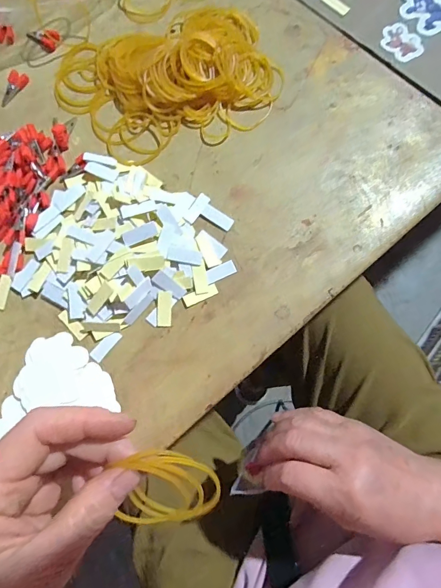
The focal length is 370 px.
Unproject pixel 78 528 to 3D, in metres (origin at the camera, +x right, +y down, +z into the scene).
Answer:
(-0.067, 0.110, 0.176)

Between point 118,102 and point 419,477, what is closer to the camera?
point 419,477

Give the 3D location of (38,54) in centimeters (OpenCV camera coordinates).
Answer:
(-17.2, -22.6, 35.3)

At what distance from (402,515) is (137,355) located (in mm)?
213

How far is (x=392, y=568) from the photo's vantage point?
0.867 ft

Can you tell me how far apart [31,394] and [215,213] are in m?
0.204

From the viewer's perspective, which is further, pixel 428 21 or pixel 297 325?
pixel 428 21

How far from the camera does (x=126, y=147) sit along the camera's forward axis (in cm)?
33.0

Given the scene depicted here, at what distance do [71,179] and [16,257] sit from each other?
0.265 ft

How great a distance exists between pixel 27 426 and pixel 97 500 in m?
0.049

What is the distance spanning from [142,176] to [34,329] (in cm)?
15.4

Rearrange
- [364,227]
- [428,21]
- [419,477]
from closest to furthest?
[419,477] → [364,227] → [428,21]

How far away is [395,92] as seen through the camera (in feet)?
1.104

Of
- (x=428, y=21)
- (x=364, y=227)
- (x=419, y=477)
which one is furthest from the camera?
(x=428, y=21)

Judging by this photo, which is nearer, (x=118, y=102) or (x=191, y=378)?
(x=191, y=378)

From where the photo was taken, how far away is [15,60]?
351 millimetres

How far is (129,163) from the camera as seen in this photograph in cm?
32.6

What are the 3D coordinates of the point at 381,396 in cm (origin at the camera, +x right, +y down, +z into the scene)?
(17.0, 10.8, 39.4)

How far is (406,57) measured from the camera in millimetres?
338

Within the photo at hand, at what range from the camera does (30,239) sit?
31.1 cm

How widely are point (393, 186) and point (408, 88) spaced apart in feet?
0.323

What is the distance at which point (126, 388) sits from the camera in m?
0.289

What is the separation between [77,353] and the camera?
0.964 ft
